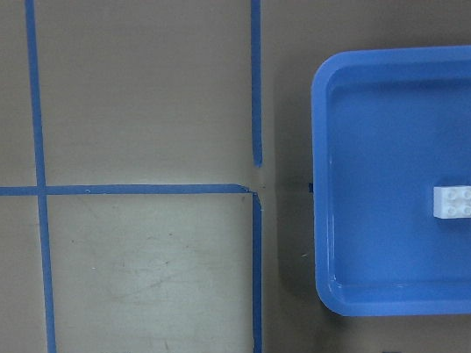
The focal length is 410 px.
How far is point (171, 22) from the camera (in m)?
0.428
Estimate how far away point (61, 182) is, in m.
0.454
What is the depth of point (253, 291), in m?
0.458
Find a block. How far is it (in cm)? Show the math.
Position in the image: (453, 199)
Edge pixels: (453, 186), (453, 218)
Span in the image = 218 − 186 = 32 px
Real span ≈ 3.2 cm
Depth = focal length × real span ÷ span in the image = 410 × 3.2 ÷ 32 = 41.0 cm
